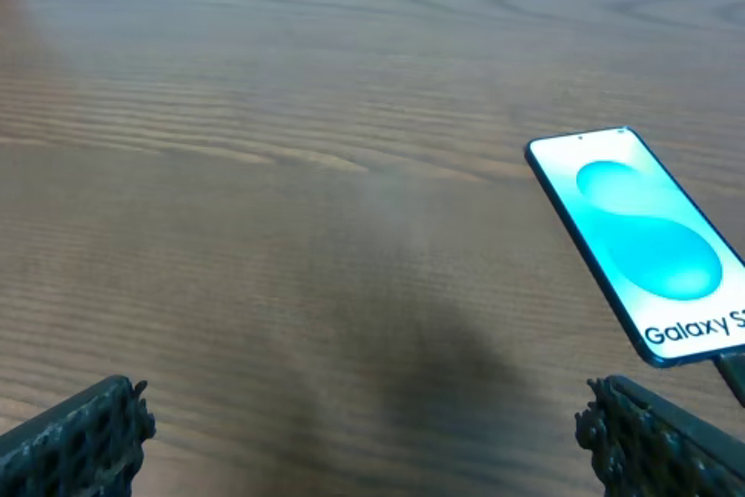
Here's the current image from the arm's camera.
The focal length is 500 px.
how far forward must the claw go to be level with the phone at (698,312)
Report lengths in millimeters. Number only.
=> 125
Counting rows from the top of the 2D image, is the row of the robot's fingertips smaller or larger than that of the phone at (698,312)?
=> larger
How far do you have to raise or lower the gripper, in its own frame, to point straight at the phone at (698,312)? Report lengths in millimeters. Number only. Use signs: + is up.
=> -66
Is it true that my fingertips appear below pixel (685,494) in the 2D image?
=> no
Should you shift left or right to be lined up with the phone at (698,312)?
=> right
